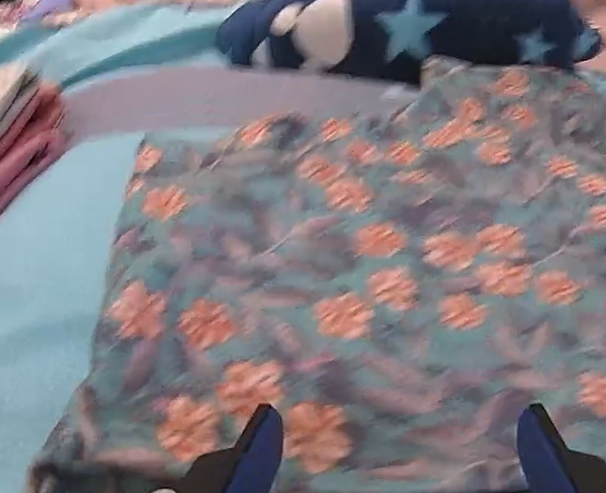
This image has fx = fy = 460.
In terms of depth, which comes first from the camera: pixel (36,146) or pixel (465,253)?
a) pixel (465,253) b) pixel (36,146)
a
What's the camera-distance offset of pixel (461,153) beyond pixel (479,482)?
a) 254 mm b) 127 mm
b
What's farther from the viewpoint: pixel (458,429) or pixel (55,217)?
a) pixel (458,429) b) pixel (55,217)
b
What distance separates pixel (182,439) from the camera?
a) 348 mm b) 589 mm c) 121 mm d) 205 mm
c
